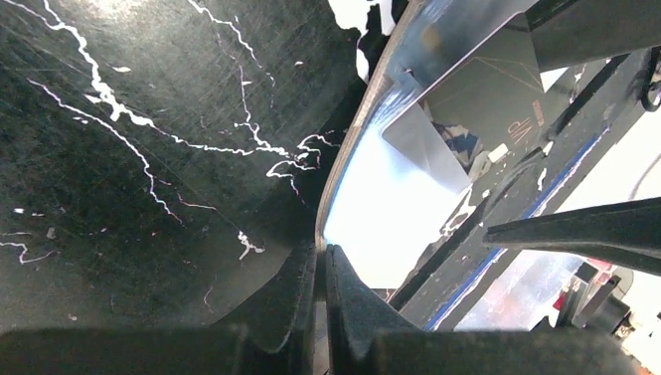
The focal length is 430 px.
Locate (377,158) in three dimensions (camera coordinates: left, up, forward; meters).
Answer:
(-0.016, 0.010, 0.146)

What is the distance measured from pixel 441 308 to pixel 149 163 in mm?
282

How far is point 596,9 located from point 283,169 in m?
0.103

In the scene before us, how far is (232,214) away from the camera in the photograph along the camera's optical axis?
13.2cm

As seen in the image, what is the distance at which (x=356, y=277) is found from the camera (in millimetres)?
107

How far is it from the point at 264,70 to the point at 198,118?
22 mm

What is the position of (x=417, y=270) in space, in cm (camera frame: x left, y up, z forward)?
(-5.4, -5.1, 26.6)

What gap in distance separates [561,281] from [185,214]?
70.0 cm

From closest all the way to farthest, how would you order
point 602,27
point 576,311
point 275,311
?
point 275,311 < point 602,27 < point 576,311

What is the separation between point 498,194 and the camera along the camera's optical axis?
29.2 centimetres

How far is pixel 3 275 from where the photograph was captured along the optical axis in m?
0.095

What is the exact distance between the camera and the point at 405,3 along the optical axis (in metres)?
0.134

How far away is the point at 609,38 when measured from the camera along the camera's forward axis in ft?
0.453

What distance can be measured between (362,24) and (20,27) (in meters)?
0.085

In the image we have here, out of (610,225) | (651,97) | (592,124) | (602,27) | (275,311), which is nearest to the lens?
(275,311)

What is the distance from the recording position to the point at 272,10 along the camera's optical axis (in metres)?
0.106

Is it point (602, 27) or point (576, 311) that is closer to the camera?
point (602, 27)

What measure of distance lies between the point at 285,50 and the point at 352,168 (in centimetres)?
4.5

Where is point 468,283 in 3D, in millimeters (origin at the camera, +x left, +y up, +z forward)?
(-110, -77, 340)

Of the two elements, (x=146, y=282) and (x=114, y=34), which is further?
(x=146, y=282)

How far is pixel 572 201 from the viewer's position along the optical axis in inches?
16.56

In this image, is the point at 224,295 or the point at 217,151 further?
the point at 224,295

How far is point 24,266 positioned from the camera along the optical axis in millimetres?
97
